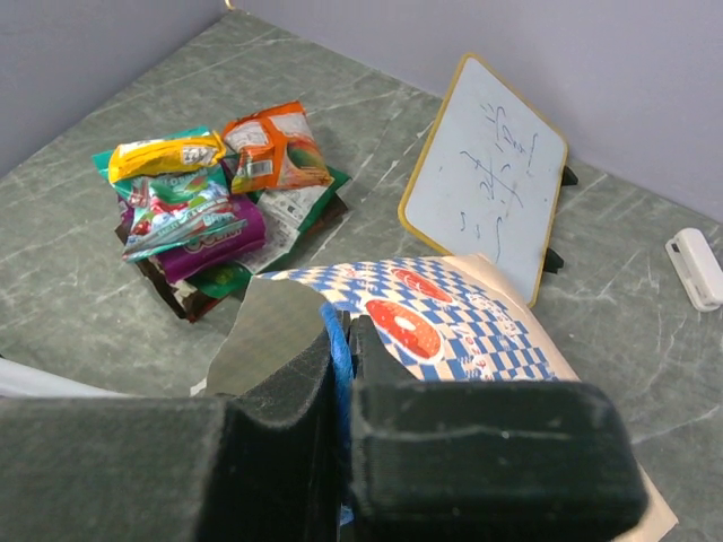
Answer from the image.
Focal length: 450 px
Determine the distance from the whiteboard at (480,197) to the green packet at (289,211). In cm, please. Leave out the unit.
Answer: 24.5
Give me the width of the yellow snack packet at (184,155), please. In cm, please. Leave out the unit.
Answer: 3.8
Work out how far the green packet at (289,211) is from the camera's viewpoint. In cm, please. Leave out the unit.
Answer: 58.7
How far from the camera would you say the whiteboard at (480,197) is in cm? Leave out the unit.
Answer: 53.7
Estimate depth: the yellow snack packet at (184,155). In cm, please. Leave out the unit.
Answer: 50.5
